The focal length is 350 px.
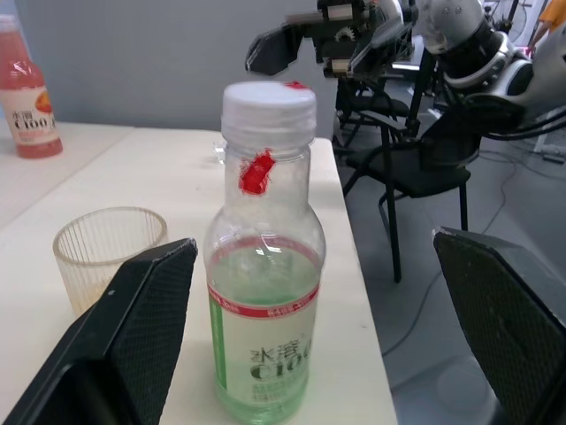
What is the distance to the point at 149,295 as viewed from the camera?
0.068 m

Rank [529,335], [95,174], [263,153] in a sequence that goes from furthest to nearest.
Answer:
1. [95,174]
2. [263,153]
3. [529,335]

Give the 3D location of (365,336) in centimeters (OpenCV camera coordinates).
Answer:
(6.7, 10.1, 27.9)

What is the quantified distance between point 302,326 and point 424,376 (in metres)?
0.290

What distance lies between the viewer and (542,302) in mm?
60

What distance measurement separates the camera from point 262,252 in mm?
170

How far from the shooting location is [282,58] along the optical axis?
27.7 centimetres

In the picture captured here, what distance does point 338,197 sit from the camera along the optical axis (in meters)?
0.463

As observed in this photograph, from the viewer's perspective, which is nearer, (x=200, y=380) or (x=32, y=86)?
(x=200, y=380)

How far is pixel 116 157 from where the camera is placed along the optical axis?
56.2cm

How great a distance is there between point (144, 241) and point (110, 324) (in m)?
0.212

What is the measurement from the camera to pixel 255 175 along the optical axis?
0.148 m

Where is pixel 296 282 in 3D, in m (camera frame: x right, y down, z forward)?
(0.007, 0.035, 0.172)

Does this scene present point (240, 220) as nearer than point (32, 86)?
Yes

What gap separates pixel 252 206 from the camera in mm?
164

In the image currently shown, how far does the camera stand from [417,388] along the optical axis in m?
0.387

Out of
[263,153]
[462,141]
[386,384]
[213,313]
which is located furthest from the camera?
[462,141]

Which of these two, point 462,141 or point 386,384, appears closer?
point 386,384

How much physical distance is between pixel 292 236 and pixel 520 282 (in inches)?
4.53

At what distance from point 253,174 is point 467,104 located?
1.005 feet

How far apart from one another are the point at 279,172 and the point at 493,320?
0.319 ft

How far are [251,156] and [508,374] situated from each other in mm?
109

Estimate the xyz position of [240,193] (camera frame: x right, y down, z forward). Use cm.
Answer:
(-1.9, -0.8, 15.8)
